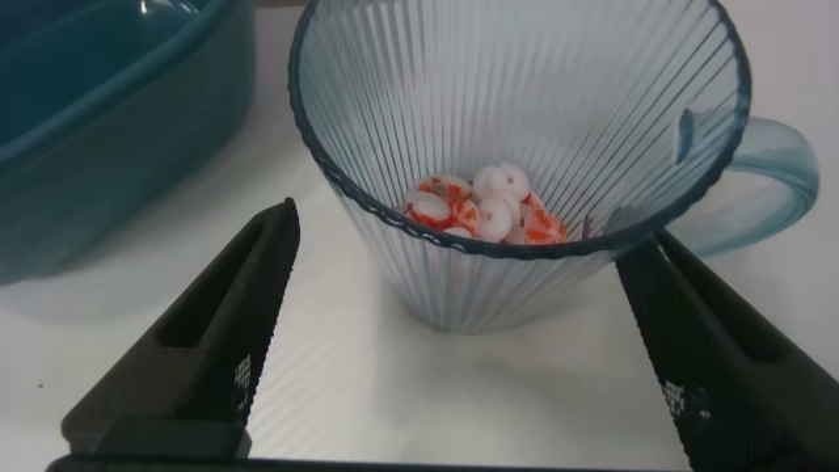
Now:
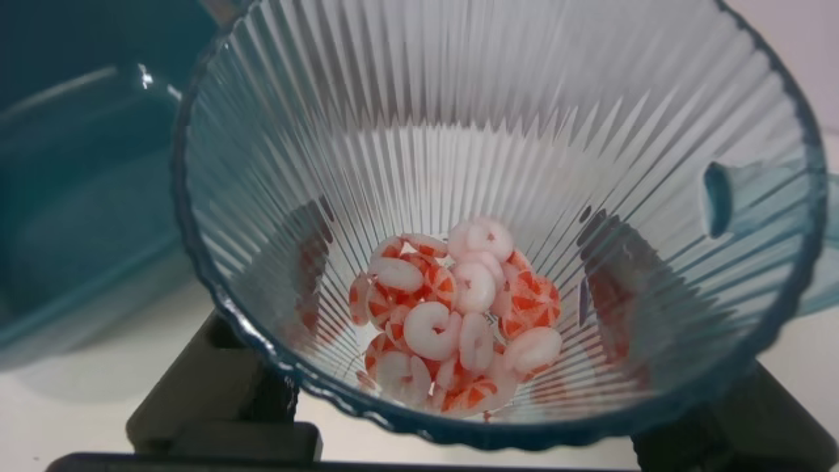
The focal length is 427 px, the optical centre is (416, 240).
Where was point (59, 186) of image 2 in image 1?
[38, 111]
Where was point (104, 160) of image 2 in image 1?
[83, 80]
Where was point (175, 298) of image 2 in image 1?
[179, 210]
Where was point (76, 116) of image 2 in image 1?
[46, 37]
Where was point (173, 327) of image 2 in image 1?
[181, 240]
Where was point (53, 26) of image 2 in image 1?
out of view
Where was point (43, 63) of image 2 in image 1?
out of view
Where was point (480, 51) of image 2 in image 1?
out of view
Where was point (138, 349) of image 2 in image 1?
[145, 266]
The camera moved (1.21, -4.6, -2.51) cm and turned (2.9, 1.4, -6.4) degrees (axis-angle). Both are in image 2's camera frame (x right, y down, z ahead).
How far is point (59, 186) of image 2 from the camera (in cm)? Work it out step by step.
Match in image 1: (38, 111)
Lens distortion: small
With the camera's turn undone = (38, 111) rotated by (-2.9, -1.4, 6.4) degrees = (41, 90)
Shift in y = 90 - 186 = -96 px
Pixels from centre = 90 - 240 = -150 px
Depth = (focal length * move down - pixels from centre * move ahead) / shift = (427 * (-4.6) - (-150) * (-2.51)) / (-96) = (-1964.2 - 376.5) / (-96) = -2340.7 / (-96) = 24.4 cm
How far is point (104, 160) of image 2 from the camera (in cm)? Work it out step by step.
Match in image 1: (83, 80)
Lens distortion: small
With the camera's turn undone = (83, 80) rotated by (-2.9, -1.4, 6.4) degrees = (92, 65)
Shift in y = 65 - 160 = -95 px
Pixels from centre = 65 - 240 = -175 px
Depth = (focal length * move down - pixels from centre * move ahead) / shift = (427 * (-4.6) - (-175) * (-2.51)) / (-95) = (-1964.2 - 439.25) / (-95) = -2403.45 / (-95) = 25.3 cm
